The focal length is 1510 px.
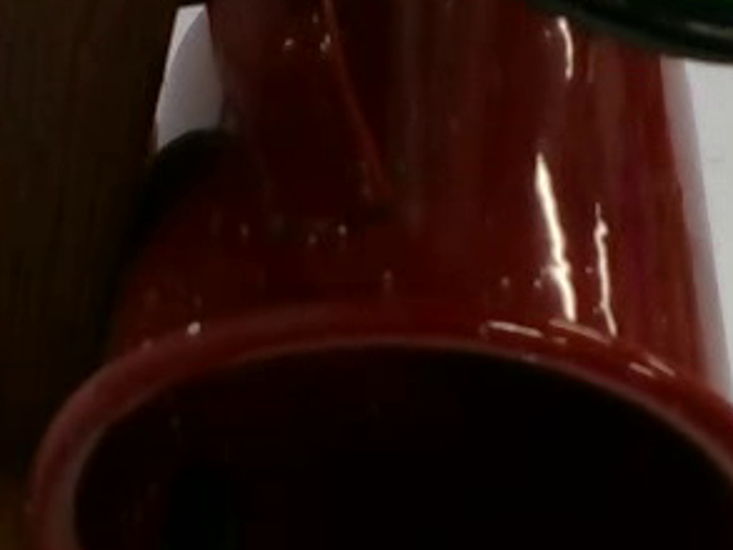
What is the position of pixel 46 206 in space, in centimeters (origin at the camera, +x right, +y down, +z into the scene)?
(-4.3, -0.9, 20.2)

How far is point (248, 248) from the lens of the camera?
18.5 centimetres

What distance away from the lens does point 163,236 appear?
0.20 metres

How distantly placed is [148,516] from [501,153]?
0.08m

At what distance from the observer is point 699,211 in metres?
0.22

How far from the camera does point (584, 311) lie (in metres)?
0.18

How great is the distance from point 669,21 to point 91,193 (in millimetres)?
99

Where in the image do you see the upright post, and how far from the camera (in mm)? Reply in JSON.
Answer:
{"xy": [83, 21], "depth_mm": 174}

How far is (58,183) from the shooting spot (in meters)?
0.20

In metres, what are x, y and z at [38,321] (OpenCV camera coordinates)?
(-0.049, 0.007, 0.224)

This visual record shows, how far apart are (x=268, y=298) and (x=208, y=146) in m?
0.03

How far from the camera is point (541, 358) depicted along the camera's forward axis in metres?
0.18

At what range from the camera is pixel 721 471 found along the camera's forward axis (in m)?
0.19

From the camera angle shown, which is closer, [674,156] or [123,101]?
[123,101]

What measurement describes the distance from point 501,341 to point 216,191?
0.04 meters

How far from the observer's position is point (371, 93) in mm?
187

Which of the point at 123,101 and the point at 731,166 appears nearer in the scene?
the point at 123,101
